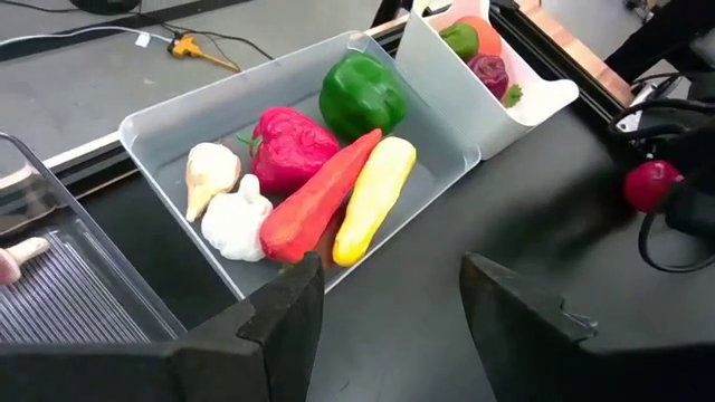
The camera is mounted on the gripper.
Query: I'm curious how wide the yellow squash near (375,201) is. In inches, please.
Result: 1.3 in
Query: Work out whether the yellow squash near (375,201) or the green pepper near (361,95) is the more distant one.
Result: The green pepper
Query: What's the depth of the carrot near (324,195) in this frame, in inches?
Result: 11.0 in
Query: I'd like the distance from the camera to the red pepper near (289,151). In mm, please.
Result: 291 mm
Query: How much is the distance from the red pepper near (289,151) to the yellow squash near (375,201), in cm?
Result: 8.0 cm
